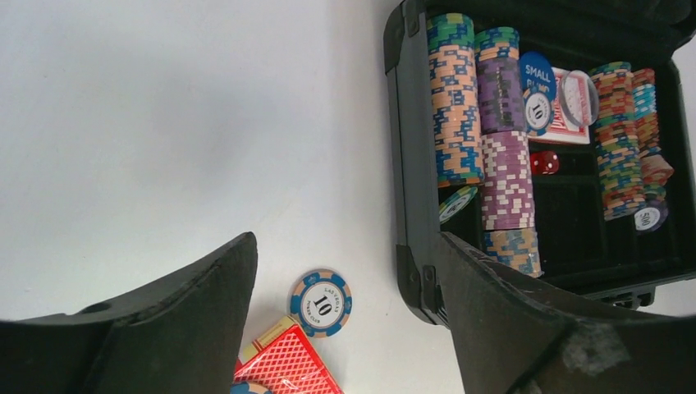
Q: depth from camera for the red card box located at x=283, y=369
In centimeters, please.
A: about 18.6cm
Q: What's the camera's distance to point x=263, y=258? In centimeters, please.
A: about 20.7cm
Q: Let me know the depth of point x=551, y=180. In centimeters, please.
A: about 29.8cm
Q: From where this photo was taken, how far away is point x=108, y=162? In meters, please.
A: about 0.179m
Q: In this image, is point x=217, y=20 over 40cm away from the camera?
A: no
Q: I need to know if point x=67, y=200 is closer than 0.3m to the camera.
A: yes
